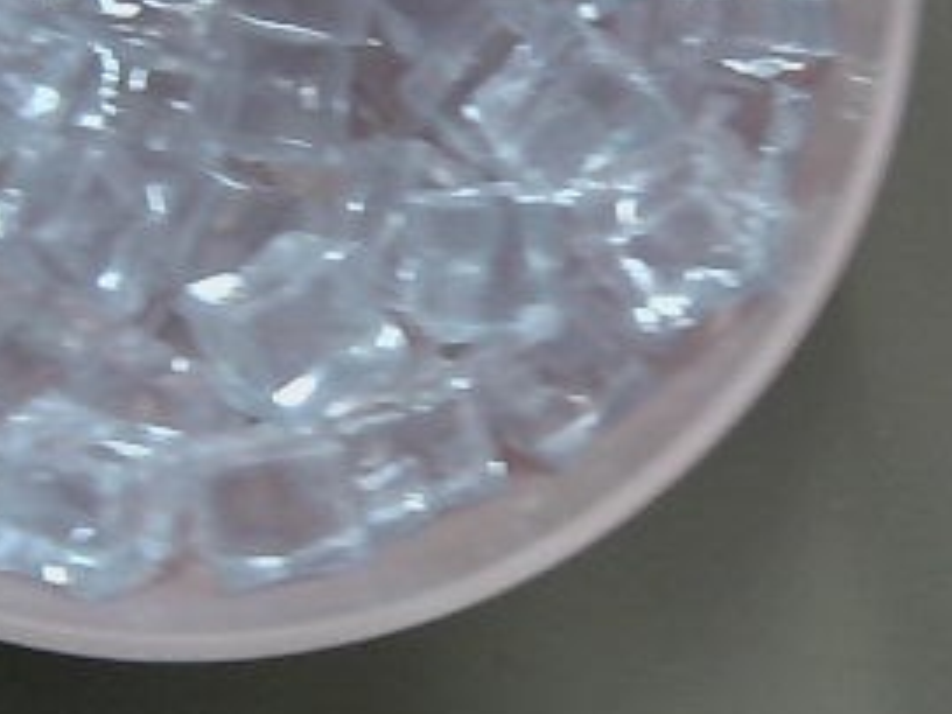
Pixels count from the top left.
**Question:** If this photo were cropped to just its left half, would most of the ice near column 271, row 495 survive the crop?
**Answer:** yes

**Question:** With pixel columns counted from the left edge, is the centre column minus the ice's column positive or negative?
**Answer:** positive

